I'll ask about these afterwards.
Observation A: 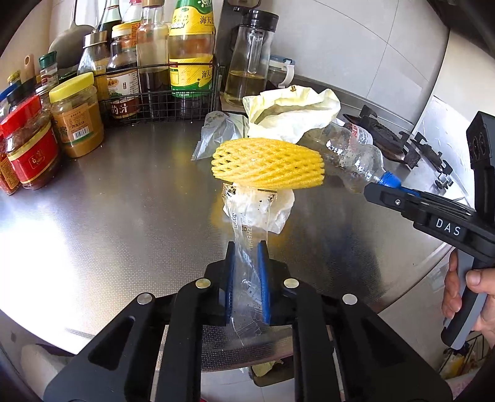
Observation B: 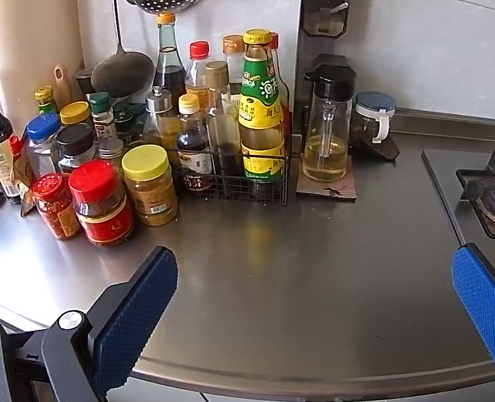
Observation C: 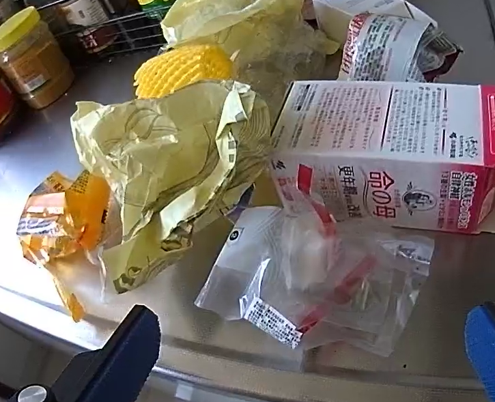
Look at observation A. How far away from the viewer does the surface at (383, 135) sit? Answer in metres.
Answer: Approx. 0.354 meters.
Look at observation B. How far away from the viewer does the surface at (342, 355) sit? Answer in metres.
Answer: Approx. 0.364 meters.
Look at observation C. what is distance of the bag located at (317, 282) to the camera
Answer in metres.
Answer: Approx. 0.186 meters.
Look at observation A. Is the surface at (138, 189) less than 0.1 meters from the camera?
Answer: No.
